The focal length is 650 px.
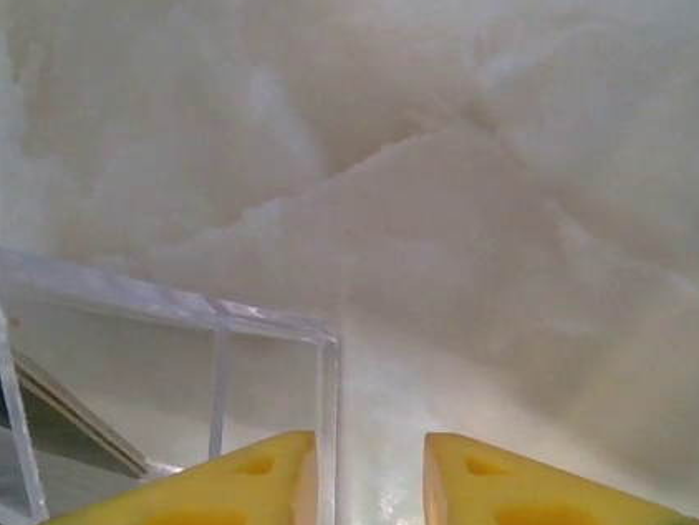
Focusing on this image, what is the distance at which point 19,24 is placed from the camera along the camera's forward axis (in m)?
0.16

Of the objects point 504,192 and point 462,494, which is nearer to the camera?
point 462,494

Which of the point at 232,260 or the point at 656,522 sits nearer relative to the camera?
the point at 656,522

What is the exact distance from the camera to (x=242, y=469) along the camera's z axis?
0.08 m

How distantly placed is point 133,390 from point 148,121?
0.06m

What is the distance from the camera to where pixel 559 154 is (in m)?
0.10

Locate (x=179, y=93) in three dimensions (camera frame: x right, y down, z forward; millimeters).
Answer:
(-35, -35, 134)

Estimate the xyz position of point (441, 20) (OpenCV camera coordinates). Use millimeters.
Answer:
(15, -39, 103)

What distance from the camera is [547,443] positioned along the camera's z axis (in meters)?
0.10

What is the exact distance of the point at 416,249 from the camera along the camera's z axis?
0.364 feet

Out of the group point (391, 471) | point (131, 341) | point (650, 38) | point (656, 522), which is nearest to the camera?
point (656, 522)

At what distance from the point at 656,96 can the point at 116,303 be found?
119mm

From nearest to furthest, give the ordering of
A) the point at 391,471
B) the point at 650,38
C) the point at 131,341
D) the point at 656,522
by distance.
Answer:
the point at 656,522
the point at 650,38
the point at 391,471
the point at 131,341

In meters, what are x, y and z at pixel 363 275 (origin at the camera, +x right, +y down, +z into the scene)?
(0.003, 0.002, 0.117)

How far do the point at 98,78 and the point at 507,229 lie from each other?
9.9 centimetres

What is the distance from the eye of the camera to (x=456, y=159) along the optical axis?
10.5cm

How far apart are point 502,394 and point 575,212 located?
0.105 ft

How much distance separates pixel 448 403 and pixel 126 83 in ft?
0.31

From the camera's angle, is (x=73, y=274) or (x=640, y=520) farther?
(x=73, y=274)

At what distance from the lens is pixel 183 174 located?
136 millimetres

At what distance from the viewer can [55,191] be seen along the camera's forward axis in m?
0.16

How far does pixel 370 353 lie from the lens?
4.66 inches

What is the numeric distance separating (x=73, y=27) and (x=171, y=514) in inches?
4.70
